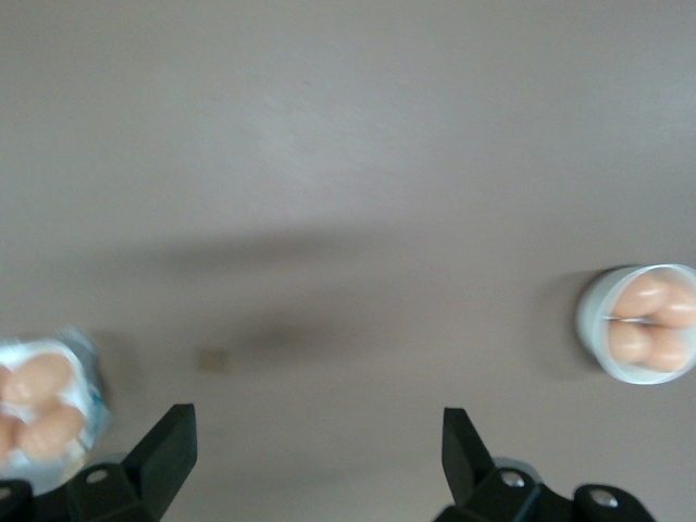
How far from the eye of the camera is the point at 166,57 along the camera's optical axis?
0.343 meters

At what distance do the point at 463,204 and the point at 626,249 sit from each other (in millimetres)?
186

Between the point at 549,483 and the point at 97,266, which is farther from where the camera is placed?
the point at 549,483

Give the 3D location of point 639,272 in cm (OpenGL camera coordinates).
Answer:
(27.0, -0.9, -38.9)

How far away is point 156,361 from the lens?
385 millimetres

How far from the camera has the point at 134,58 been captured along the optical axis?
340 mm

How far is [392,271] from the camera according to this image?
401 millimetres

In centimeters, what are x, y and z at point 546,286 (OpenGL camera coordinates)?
(19.9, -2.4, -42.7)

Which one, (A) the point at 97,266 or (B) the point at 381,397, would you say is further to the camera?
(B) the point at 381,397

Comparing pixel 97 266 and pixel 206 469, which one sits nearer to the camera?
pixel 97 266

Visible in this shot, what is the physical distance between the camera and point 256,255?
38.1cm

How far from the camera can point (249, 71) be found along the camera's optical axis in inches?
13.94

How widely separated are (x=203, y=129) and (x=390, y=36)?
0.595ft

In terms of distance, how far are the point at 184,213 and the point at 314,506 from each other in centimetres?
32.1

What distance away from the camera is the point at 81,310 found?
1.208 ft

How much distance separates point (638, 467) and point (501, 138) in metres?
0.413

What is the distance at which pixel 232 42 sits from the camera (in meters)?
0.348

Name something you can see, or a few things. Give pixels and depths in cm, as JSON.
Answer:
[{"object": "box", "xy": [44, 408], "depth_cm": 34.0}]
